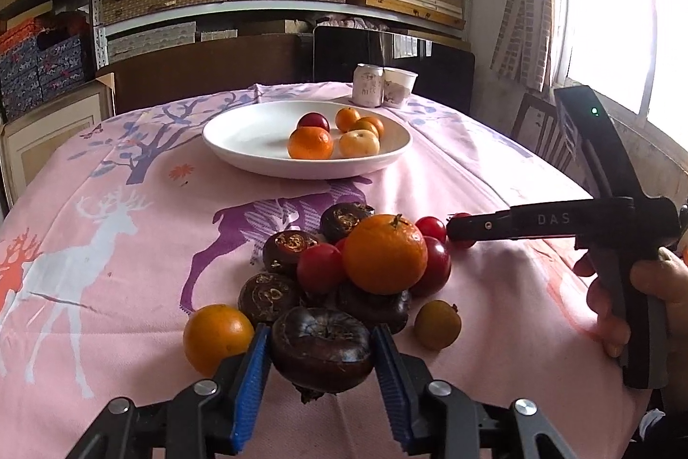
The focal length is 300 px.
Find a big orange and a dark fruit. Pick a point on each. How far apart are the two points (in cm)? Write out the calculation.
Big orange: at (385, 254), depth ≈ 14.3 cm
Dark fruit: at (320, 349), depth ≈ 10.4 cm
Difference across the image ≈ 4.7 cm
Depth difference = 14.3 - 10.4 = 3.9 cm
Total distance = √(difference across the image² + depth difference²) = √(4.7² + 3.9²) = 6.1 cm
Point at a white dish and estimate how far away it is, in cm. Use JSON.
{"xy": [248, 134], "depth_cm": 36.7}
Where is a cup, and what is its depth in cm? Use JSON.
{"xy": [398, 86], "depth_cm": 53.0}
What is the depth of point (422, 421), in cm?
6.5
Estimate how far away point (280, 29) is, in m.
1.033
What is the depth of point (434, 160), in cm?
36.8
